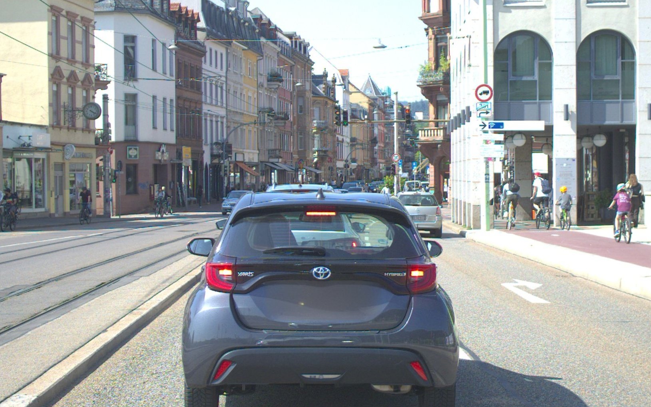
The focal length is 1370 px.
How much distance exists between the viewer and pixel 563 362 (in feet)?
40.2

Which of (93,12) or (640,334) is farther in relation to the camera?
(93,12)

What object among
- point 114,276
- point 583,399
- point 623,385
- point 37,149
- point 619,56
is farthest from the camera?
point 37,149

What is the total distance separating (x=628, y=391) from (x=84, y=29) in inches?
2581

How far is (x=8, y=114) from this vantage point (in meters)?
62.4

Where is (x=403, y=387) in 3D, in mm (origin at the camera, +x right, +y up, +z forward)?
(477, -1110, 8317)

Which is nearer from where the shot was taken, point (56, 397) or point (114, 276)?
point (56, 397)

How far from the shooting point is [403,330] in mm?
8381

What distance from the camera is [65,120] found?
69666 millimetres

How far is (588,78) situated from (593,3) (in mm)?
2540

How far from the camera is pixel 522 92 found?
156ft

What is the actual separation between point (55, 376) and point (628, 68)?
3961cm

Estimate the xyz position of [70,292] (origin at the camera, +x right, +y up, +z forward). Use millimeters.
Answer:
(-3584, -1243, 19221)

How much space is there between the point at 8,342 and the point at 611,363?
5.56 meters

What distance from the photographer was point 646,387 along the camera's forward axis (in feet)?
35.1

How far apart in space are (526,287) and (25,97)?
51.9m

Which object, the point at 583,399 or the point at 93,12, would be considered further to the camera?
the point at 93,12

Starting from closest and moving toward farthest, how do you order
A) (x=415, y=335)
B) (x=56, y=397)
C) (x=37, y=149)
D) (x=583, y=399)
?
1. (x=415, y=335)
2. (x=56, y=397)
3. (x=583, y=399)
4. (x=37, y=149)

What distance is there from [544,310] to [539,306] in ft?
2.38

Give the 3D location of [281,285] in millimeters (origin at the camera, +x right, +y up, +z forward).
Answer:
(-269, -496, 8350)

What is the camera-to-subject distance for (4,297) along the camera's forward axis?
18.4 m

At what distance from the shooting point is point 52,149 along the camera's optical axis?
2581 inches

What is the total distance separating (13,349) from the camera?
1228 centimetres
